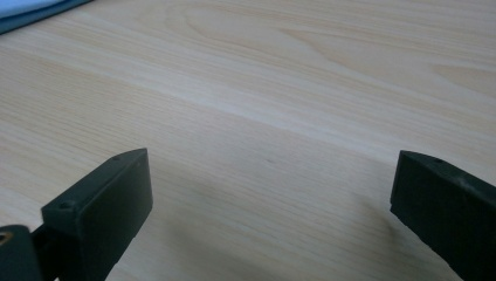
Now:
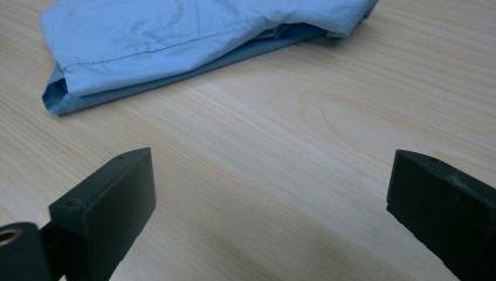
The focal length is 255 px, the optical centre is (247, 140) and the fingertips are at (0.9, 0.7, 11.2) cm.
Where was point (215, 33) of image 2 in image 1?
out of view
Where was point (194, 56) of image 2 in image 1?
out of view
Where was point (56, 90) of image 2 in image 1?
out of view
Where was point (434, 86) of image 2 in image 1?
out of view
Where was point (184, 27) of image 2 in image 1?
out of view
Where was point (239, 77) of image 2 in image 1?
[112, 5]
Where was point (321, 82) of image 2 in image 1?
out of view
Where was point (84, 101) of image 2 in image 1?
out of view
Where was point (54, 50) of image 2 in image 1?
out of view
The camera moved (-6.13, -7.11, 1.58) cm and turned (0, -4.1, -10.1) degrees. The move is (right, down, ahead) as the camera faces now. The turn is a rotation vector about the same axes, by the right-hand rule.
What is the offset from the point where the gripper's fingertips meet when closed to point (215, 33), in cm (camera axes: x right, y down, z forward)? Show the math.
Match in image 1: out of view, so can't triangulate
Depth ≈ 18.0 cm
Right of the camera = (x - centre x) * depth / focal length = (215 - 247) * 18.0 / 255 = -2.3 cm
Down from the camera = (y - centre y) * depth / focal length = (33 - 140) * 18.0 / 255 = -7.6 cm
From the fingertips = (right, down, depth) - fingertips = (-2.3, -7.6, 18.0) - (0.9, 0.7, 11.2) = (-3.2, -8.3, 6.8) cm
Between the fingers? no
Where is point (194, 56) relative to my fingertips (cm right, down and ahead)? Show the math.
Match in image 1: out of view, so can't triangulate
Depth ≈ 17.4 cm
Right of the camera = (x - centre x) * depth / focal length = (194 - 247) * 17.4 / 255 = -3.6 cm
Down from the camera = (y - centre y) * depth / focal length = (56 - 140) * 17.4 / 255 = -5.7 cm
From the fingertips = (right, down, depth) - fingertips = (-3.6, -5.7, 17.4) - (0.9, 0.7, 11.2) = (-4.5, -6.4, 6.2) cm
Between the fingers? no
